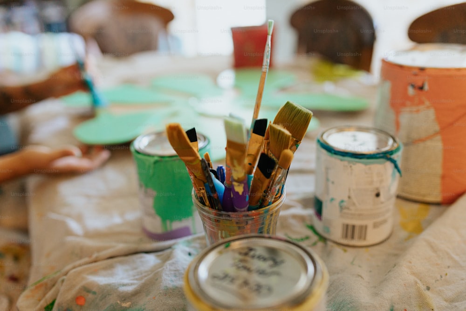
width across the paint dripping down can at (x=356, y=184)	9.8 cm
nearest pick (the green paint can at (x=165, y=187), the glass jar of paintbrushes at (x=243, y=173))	The glass jar of paintbrushes
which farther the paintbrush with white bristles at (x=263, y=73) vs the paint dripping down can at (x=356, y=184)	The paint dripping down can
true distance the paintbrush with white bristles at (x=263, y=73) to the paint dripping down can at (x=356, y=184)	19.0 cm
